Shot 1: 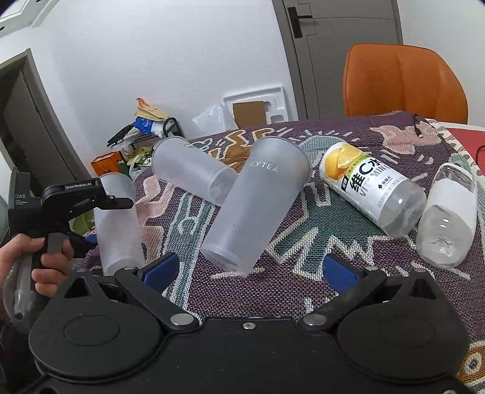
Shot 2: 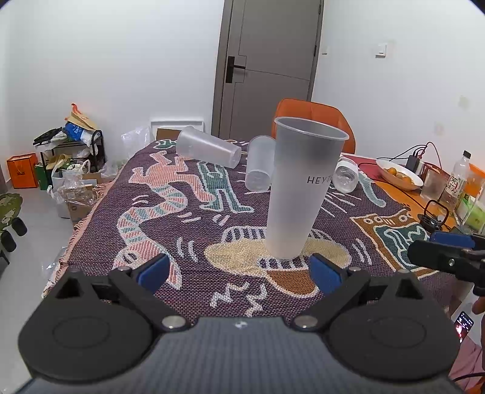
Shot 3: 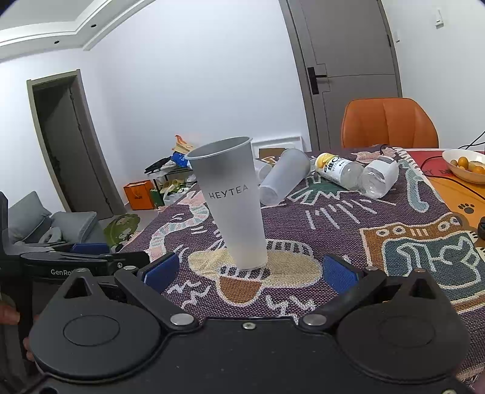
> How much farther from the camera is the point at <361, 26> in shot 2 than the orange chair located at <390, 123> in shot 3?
0.192m
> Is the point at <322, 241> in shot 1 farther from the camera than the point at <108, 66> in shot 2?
no
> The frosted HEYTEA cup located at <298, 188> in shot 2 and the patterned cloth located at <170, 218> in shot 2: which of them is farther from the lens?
the patterned cloth
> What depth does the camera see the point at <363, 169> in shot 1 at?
0.209m
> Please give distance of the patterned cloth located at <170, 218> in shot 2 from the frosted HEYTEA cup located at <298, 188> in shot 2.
0.209m
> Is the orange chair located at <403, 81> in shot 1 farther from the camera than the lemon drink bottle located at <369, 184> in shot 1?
yes
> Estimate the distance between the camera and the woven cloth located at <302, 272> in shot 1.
0.206m
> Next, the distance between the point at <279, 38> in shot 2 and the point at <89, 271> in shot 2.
1.980m
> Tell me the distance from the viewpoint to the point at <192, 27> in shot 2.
1.339m
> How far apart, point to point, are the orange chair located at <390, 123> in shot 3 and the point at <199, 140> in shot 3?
1.697m
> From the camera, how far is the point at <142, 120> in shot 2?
1.666m
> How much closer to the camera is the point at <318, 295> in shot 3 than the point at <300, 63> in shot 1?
1.047m
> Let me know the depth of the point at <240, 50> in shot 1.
1.306m
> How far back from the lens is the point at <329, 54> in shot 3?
1.425m
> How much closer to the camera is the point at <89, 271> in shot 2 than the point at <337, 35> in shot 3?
1.091m
